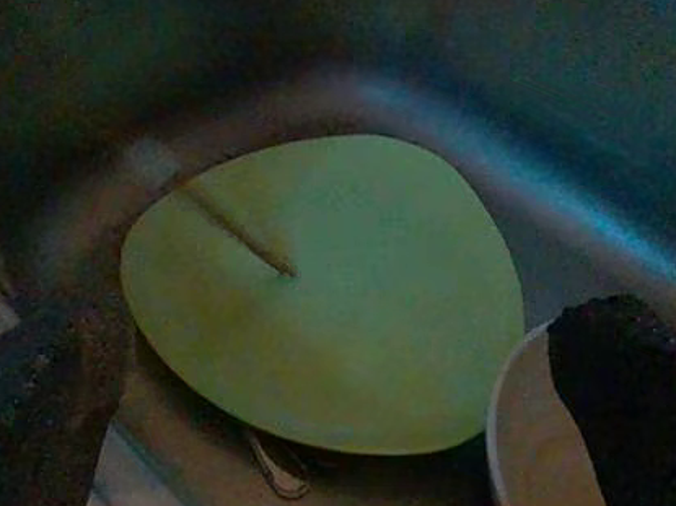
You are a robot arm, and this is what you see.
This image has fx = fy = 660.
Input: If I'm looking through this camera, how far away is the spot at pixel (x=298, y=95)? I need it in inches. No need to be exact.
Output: Approx. 18 inches
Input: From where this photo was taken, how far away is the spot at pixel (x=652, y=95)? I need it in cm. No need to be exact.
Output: Approx. 37 centimeters
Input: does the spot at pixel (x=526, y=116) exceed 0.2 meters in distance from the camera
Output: Yes
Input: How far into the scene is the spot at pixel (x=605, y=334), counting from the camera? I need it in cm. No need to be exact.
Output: Approx. 9 centimeters
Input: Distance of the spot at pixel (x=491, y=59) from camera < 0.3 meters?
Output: No
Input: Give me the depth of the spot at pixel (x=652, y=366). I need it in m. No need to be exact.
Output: Approx. 0.08 meters
